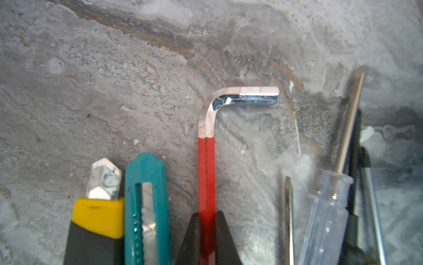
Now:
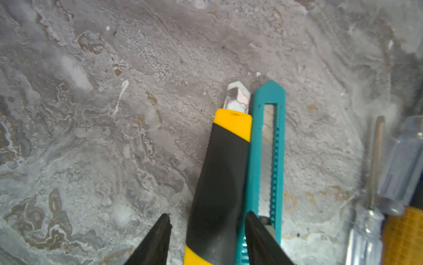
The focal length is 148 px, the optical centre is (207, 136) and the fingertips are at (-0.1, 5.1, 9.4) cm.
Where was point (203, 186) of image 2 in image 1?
out of view
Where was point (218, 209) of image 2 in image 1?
out of view
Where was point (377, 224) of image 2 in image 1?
out of view
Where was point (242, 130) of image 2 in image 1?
[105, 226]
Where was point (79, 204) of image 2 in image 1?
out of view
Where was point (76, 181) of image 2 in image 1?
out of view
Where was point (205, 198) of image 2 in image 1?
out of view
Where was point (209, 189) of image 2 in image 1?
out of view
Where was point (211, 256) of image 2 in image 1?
out of view
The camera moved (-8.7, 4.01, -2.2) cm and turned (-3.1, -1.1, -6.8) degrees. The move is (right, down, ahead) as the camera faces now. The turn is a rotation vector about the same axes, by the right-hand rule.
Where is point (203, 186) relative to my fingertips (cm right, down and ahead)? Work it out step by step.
Same point in image 1: out of view, so can't triangulate
Depth ~ 10.9 cm
Right of the camera ~ -0.3 cm
Down from the camera ~ 3.4 cm
From the fingertips = (right, down, depth) - fingertips = (-0.3, 3.4, 10.9) - (-0.1, 5.1, 9.4) = (-0.2, -1.7, 1.5) cm
Would closing now pinch that exact spot? no
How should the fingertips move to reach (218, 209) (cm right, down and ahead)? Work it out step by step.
Same point in image 1: out of view, so can't triangulate
Depth ~ 10.6 cm
Right of the camera ~ 0.8 cm
Down from the camera ~ 4.9 cm
From the fingertips = (right, down, depth) - fingertips = (0.8, 4.9, 10.6) - (-0.1, 5.1, 9.4) = (0.9, -0.2, 1.2) cm
Would closing now pinch that exact spot? maybe
